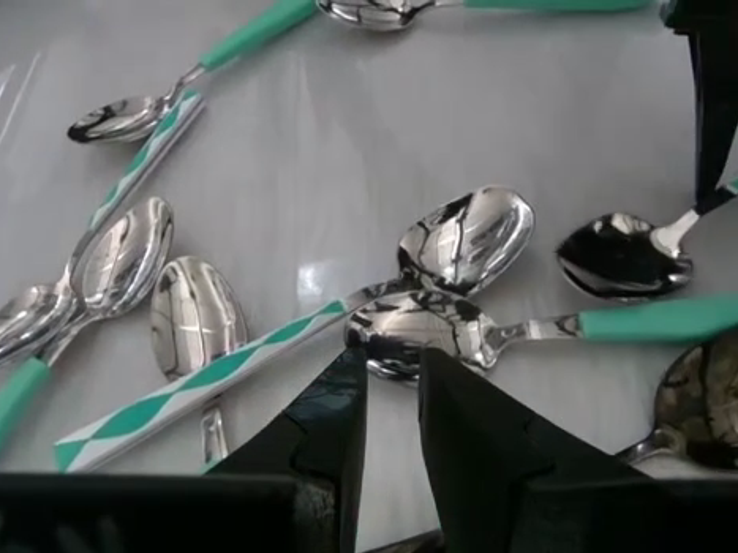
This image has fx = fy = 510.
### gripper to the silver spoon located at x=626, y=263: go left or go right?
Right, judging by the image.

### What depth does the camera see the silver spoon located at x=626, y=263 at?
Depth: 18.6 cm.

